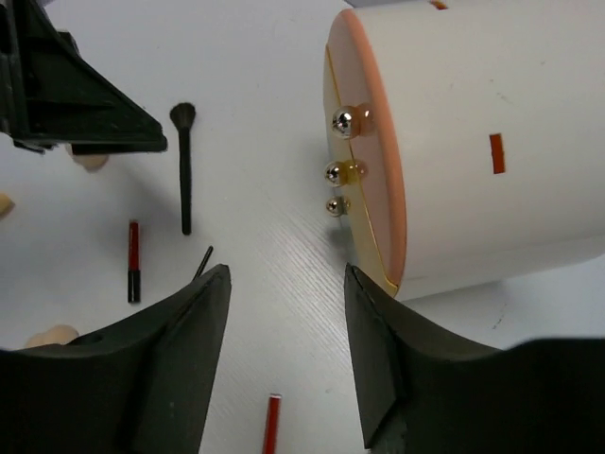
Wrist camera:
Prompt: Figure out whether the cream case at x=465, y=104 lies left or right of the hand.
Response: Right.

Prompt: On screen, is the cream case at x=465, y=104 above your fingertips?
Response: Yes.

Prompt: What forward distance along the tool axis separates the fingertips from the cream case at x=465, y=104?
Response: 10.8 cm.

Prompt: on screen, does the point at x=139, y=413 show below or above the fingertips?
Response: Below.

